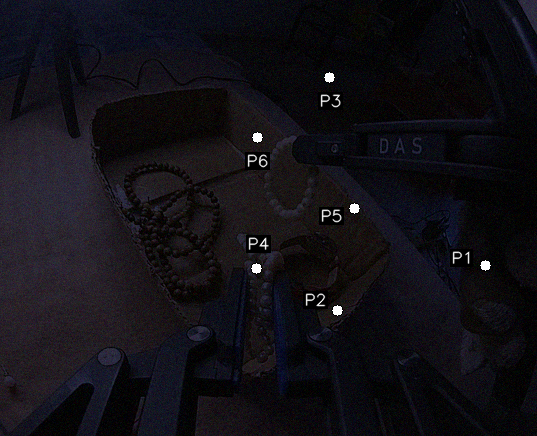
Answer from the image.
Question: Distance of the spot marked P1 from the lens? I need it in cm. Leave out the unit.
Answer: 10.1

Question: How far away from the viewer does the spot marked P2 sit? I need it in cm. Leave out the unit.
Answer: 19.7

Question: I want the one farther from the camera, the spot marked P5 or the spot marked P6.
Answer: spot marked P6

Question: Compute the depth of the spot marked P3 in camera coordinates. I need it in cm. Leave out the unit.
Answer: 160.7

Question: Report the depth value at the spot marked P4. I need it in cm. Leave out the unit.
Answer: 12.0

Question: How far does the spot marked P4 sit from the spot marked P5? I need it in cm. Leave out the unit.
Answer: 16.0

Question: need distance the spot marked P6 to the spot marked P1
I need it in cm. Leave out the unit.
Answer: 25.8

